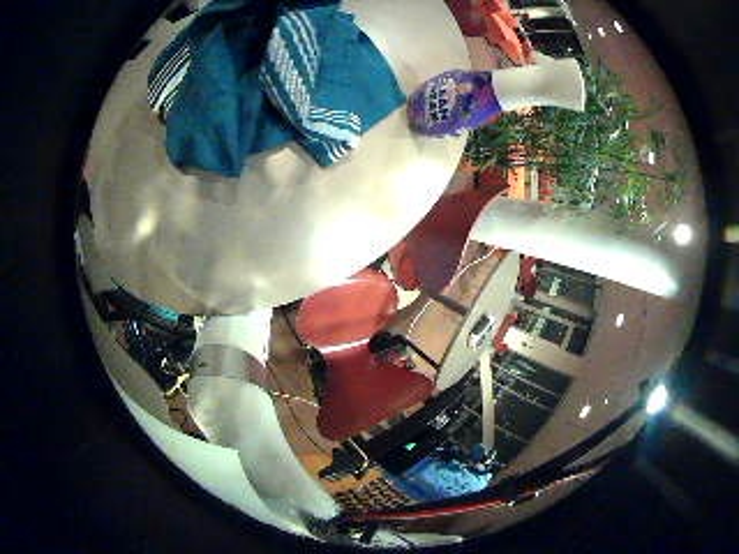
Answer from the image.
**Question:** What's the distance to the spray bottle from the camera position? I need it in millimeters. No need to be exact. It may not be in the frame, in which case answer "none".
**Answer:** Around 180 mm

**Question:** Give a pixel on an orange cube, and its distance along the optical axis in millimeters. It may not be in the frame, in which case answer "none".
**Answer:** none

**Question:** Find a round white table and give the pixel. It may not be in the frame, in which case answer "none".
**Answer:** 255,231

